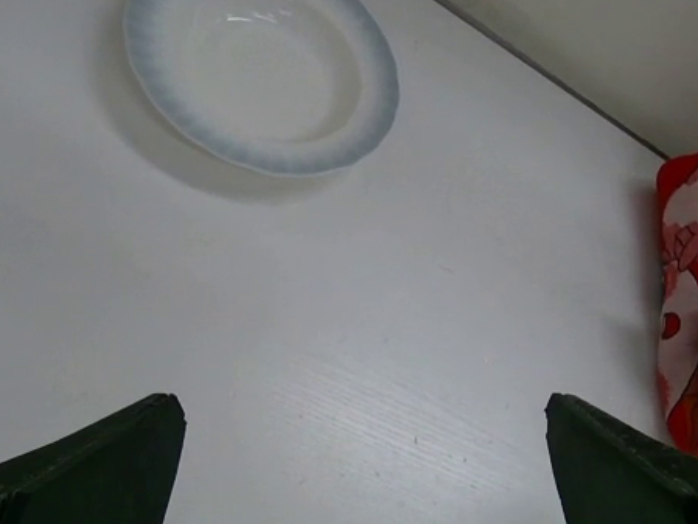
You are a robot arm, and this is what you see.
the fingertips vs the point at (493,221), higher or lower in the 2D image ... lower
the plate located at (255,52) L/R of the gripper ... left
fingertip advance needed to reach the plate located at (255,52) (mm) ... 401
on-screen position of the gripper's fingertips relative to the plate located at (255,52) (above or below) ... below
